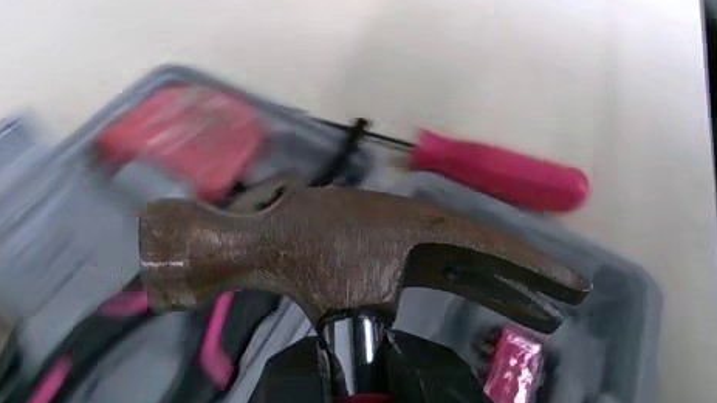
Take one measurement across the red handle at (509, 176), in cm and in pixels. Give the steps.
Actual size: about 8.4 cm
Edge pixels: (414, 150), (586, 197)
Size in the image = sqrt((586 - 414)^2 + (197 - 150)^2) = 178 px
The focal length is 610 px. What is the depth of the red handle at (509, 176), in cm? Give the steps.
Distance = focal length * actual size / size in the image = 610 * 8.4 / 178 = 28.8 cm
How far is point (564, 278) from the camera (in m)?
0.108
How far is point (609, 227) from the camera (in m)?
0.301
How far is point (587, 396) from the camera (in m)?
0.225
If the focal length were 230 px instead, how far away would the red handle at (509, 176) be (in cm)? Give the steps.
Distance = focal length * actual size / size in the image = 230 * 8.4 / 178 = 10.9 cm
